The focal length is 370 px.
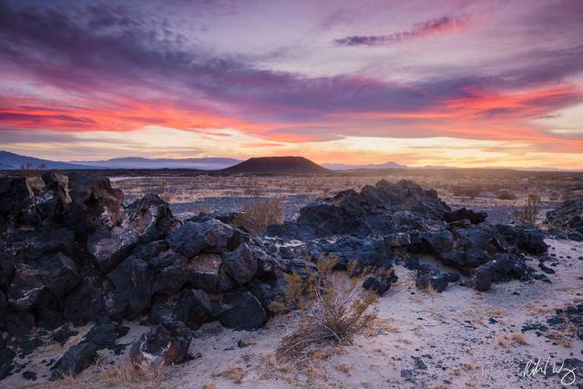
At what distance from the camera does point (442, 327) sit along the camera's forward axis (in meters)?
7.22

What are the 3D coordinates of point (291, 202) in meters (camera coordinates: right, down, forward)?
(0.04, 0.67, 30.09)

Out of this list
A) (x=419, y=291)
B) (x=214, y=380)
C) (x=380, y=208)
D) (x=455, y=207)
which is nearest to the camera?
(x=214, y=380)

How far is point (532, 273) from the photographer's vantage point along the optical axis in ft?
33.5

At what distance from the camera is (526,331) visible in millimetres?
6938

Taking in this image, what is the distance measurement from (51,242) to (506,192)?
38180 mm

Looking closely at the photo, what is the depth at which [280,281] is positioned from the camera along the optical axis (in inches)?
341

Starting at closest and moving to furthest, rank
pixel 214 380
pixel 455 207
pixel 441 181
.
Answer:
pixel 214 380, pixel 455 207, pixel 441 181

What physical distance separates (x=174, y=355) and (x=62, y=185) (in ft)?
17.2

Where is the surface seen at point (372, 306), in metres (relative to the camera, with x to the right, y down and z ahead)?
(1.82, 2.52, 8.26)

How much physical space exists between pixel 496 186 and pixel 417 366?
49809mm

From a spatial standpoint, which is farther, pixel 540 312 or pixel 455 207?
pixel 455 207

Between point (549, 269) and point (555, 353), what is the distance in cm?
552

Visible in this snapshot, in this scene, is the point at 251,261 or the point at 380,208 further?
the point at 380,208

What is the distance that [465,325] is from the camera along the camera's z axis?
729 cm

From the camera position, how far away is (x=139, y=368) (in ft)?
18.8

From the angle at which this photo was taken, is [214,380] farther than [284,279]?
No

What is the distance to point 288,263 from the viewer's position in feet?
31.4

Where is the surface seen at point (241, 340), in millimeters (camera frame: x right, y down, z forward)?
(-935, 2744, 6902)

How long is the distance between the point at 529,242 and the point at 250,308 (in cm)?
1024

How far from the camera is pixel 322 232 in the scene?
13.6 m

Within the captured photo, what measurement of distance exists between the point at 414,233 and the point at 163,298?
7.99 metres

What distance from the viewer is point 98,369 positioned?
6.02 metres
